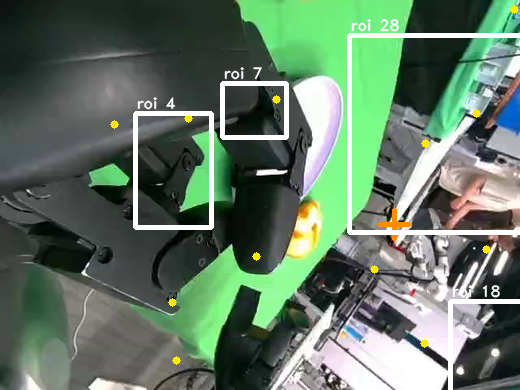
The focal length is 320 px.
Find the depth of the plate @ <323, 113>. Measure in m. 0.42 m.
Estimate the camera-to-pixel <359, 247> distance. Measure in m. 3.60 m.
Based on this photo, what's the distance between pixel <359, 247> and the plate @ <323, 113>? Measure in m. 3.40 m.
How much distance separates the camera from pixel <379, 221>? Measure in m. 3.88 m.
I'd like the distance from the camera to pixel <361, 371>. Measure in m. 4.13 m.
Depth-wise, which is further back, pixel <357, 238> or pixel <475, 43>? Pixel <357, 238>.
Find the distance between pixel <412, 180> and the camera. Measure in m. 1.44 m.
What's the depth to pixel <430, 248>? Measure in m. 3.45 m.
